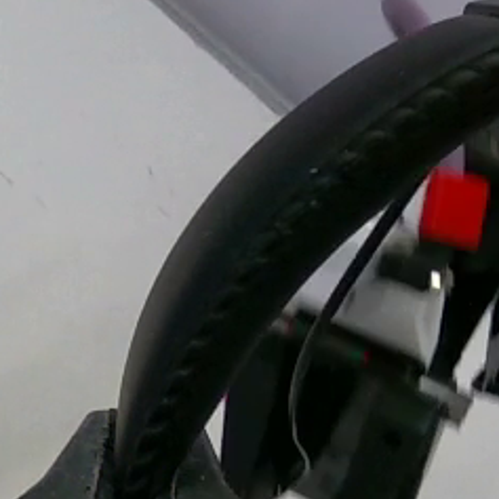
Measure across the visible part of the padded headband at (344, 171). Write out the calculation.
Actual span: about 6.9 cm
Endpoints: (118, 415), (490, 16)
Span in pixels = sqrt((490 - 118)^2 + (415 - 16)^2) = 546 px
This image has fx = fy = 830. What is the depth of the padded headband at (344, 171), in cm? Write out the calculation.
Depth = focal length * actual span / span in pixels = 830 * 6.9 / 546 = 10.5 cm
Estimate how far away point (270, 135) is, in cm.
10.7
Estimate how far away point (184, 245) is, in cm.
11.0
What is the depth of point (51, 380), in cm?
59.0
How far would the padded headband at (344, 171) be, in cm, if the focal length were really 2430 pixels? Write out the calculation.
Depth = focal length * actual span / span in pixels = 2430 * 6.9 / 546 = 30.7 cm
